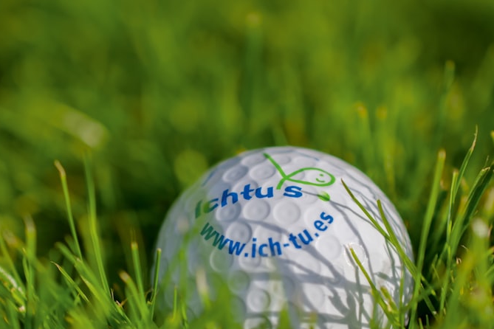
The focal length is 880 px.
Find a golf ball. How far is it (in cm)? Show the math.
Location: (288, 248)
Edge pixels: (164, 224), (410, 275)
Size in pixels = √((410 - 164)² + (275 - 224)²) = 251 px
Physical size ≈ 4.2 cm
Distance = focal length × physical size / size in pixels = 880 × 4.2 / 251 = 14.7 cm
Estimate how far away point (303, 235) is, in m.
0.146
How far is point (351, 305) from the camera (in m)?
0.144
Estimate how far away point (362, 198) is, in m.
0.154
